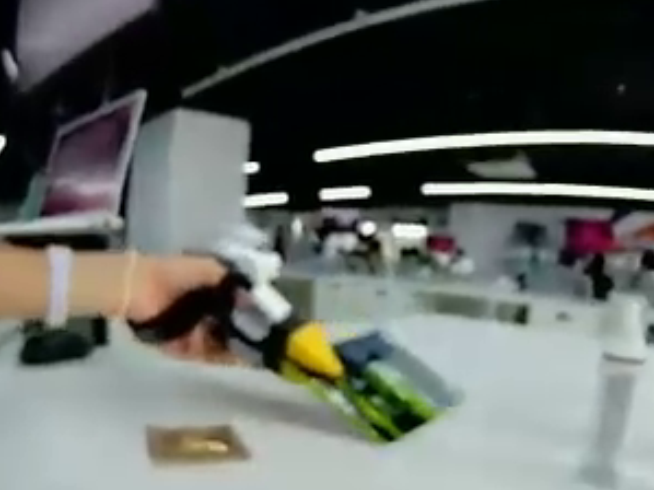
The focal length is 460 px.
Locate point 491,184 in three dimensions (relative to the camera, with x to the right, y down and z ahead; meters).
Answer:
(1.895, -0.752, 5.167)

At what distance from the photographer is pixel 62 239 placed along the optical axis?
67.0 centimetres

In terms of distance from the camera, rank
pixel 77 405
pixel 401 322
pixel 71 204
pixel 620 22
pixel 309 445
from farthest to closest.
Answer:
pixel 620 22 → pixel 401 322 → pixel 71 204 → pixel 77 405 → pixel 309 445

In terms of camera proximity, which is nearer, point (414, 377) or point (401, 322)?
point (414, 377)

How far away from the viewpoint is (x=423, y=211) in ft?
18.017

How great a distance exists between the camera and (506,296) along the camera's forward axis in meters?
2.677

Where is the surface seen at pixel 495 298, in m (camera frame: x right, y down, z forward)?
(1.009, 0.290, 2.646)

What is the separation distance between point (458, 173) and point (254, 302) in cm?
525.3

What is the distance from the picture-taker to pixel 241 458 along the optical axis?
0.885 ft

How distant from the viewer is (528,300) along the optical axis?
2414 millimetres

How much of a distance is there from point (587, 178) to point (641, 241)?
93.8cm

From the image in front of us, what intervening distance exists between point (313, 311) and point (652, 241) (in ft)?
12.807

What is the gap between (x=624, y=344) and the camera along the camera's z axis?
24.3 cm

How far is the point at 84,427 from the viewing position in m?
0.294

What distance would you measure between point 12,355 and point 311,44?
355.4cm

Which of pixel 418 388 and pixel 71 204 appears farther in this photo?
pixel 71 204

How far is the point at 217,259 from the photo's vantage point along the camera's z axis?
16.40 inches

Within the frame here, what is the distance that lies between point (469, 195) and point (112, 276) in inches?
207.78

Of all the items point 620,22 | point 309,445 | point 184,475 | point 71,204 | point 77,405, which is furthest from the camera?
point 620,22

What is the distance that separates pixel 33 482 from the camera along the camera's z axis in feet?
0.659

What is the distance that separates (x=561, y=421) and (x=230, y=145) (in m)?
4.627

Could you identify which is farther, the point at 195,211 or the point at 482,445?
the point at 195,211

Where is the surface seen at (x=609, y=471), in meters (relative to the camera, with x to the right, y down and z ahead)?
(0.191, 0.137, 0.239)
